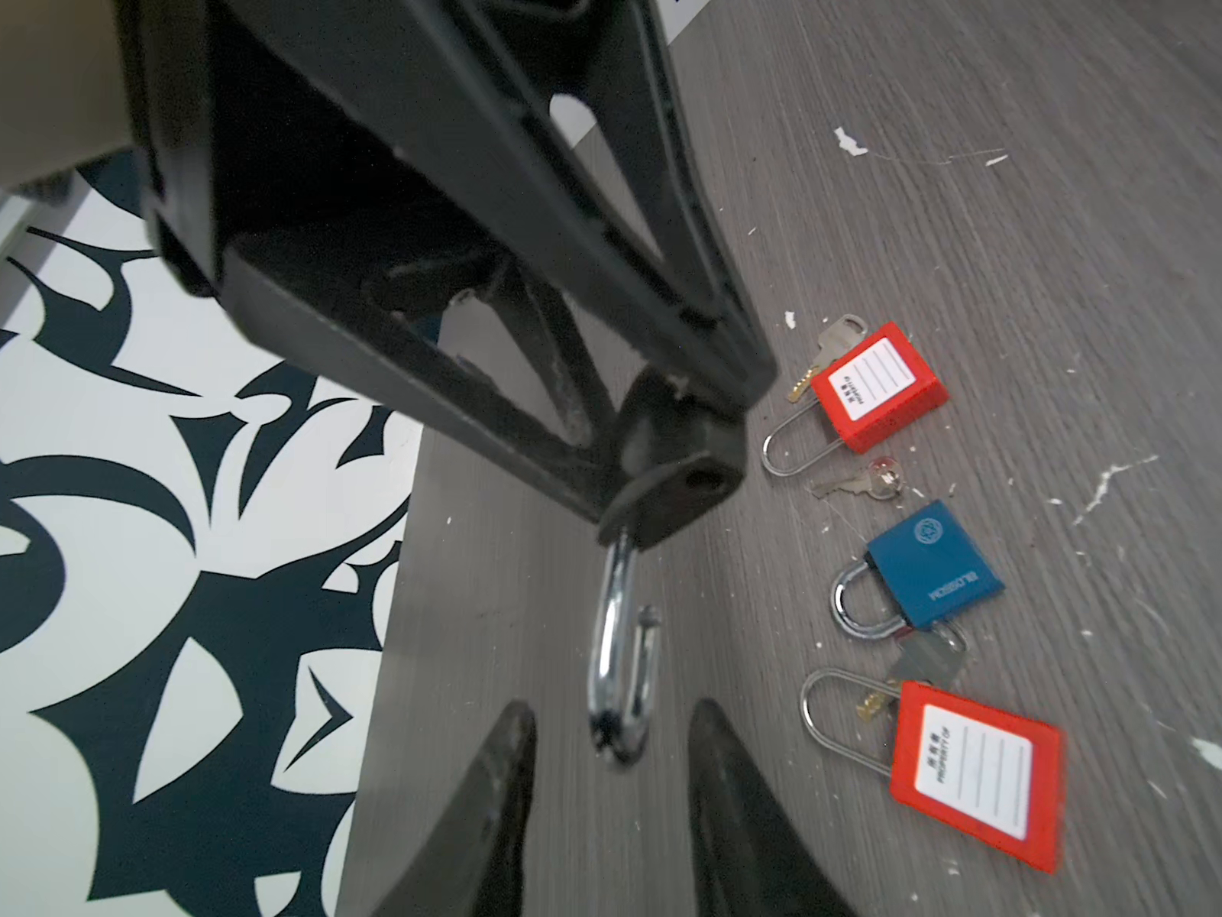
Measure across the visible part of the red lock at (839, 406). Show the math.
True span ≈ 4.2 cm
Endpoints: (816, 375), (870, 448)
Apparent span = √((870 - 816)² + (448 - 375)²) = 91 px
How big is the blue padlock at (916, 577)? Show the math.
True span ≈ 6.2 cm
Endpoints: (840, 626), (972, 542)
Apparent span = √((972 - 840)² + (626 - 542)²) = 156 px
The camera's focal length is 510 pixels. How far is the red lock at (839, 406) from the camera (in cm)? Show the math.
Distance from the camera = focal length · true span / apparent span = 510 · 4.2 / 91 = 23.5 cm
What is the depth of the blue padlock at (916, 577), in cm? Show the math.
Distance from the camera = focal length · true span / apparent span = 510 · 6.2 / 156 = 20.3 cm
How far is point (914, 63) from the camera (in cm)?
30.2
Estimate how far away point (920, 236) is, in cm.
26.5
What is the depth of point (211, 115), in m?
0.07
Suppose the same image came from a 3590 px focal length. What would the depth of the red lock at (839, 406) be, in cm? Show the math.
Distance from the camera = focal length · true span / apparent span = 3590 · 4.2 / 91 = 165.7 cm
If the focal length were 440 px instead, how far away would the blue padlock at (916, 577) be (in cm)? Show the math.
Distance from the camera = focal length · true span / apparent span = 440 · 6.2 / 156 = 17.5 cm
